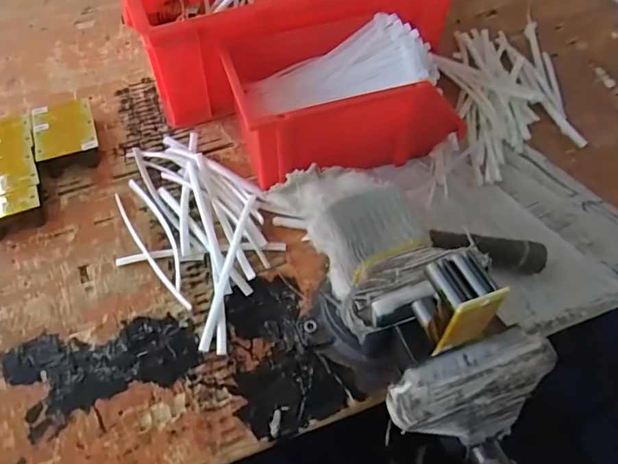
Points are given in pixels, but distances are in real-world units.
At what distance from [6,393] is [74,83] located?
455 millimetres

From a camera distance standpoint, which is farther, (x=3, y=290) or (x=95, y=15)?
(x=95, y=15)

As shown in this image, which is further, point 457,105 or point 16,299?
point 457,105

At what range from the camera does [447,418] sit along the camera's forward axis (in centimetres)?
31.8

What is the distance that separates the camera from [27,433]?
40.9cm

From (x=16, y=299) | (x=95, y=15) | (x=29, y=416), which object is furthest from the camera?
(x=95, y=15)

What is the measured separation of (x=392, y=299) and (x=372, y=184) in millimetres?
121

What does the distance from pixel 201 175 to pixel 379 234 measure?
0.255 metres

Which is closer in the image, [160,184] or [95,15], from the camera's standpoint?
[160,184]

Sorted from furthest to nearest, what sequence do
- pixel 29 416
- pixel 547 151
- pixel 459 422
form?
pixel 547 151, pixel 29 416, pixel 459 422

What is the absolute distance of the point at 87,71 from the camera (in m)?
0.713

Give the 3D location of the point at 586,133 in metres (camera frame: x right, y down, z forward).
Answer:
(0.351, -0.126, 0.665)

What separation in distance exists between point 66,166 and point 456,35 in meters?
0.600

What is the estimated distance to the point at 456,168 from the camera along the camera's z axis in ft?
1.958

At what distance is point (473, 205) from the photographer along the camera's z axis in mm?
570

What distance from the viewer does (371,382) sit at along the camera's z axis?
448 mm

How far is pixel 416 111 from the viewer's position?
1.763 ft

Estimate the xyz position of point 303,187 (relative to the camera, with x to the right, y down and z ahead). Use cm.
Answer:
(-0.6, -4.2, 46.6)

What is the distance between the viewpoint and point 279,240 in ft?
1.748

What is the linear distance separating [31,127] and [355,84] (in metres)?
0.397

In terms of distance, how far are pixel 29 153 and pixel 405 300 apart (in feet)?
1.523

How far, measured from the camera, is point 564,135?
664 millimetres

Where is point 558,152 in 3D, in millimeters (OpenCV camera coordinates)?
(306, -99, 645)
